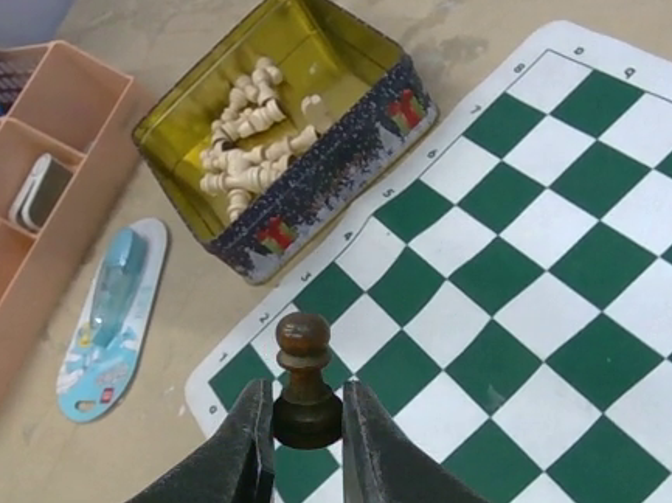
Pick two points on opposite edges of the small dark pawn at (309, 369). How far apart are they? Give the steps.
Physical size ≈ 2.8 cm
Opposite edges: (305, 449), (312, 314)
Size in pixels = √((312 - 305)² + (449 - 314)²) = 135 px
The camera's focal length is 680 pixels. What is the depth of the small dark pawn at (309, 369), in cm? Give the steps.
Distance = focal length · physical size / size in pixels = 680 · 2.8 / 135 = 14.1 cm
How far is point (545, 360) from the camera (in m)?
0.325
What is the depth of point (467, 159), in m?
0.405
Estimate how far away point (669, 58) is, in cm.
36.5
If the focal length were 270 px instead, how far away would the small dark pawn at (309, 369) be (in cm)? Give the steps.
Distance = focal length · physical size / size in pixels = 270 · 2.8 / 135 = 5.6 cm
